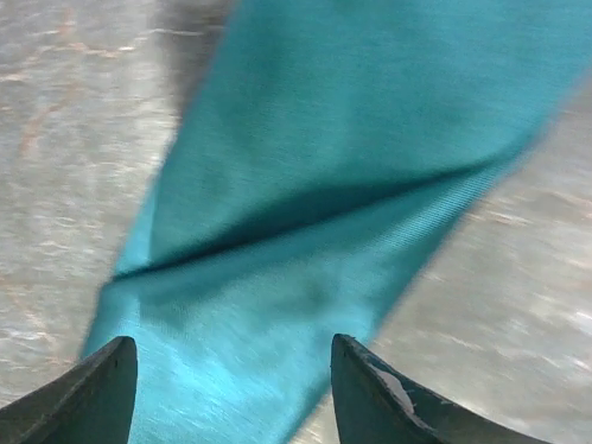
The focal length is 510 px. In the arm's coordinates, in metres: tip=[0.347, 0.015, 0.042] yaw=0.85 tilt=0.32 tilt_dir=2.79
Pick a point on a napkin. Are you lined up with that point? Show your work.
Napkin: at (298, 222)
Where the gripper would land: (242, 291)
Error right in the picture ~ 0.017 m
Error up in the picture ~ 0.026 m
Picture right, in the arm's axes = (cos(yaw), sin(yaw)) = (cos(0.85), sin(0.85)) = (0.660, 0.751)
Picture up, in the arm's axes = (-sin(yaw), cos(yaw)) = (-0.751, 0.660)
Move = error right * picture right + error up * picture up = 0.017 * (0.660, 0.751) + 0.026 * (-0.751, 0.660) = (-0.008, 0.030) m
Target = tip + move = (0.347, 0.015) + (-0.008, 0.030) = (0.339, 0.045) m
Length of the move = sqrt((-0.008)**2 + 0.030**2) = 0.031 m
Lined up (within 0.02 m)? 0.031 >= 0.02, so no
